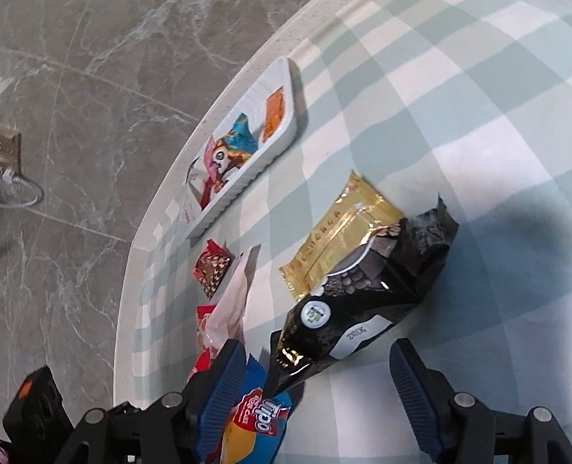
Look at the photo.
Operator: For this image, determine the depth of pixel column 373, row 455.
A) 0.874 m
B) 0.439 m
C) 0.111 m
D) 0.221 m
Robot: C
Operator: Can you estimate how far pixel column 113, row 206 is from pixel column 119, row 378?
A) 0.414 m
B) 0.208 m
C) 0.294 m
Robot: A
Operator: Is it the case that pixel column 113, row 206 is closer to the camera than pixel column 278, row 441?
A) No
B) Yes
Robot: A
